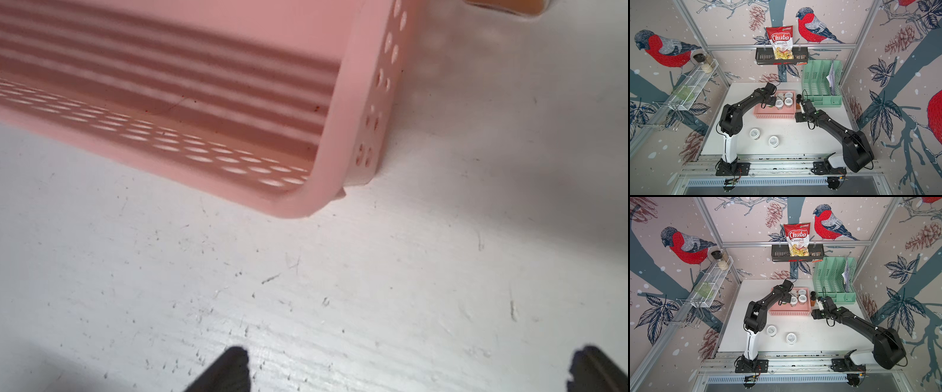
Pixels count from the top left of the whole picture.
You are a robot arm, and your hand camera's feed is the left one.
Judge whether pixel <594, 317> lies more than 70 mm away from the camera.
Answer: Yes.
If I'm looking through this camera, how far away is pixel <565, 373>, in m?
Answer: 0.165 m.
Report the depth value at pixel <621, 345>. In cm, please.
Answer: 15.5 cm.
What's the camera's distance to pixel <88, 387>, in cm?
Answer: 26.5 cm.
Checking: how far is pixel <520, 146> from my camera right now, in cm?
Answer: 16.9 cm.
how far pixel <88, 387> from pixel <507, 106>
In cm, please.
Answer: 26.4 cm.
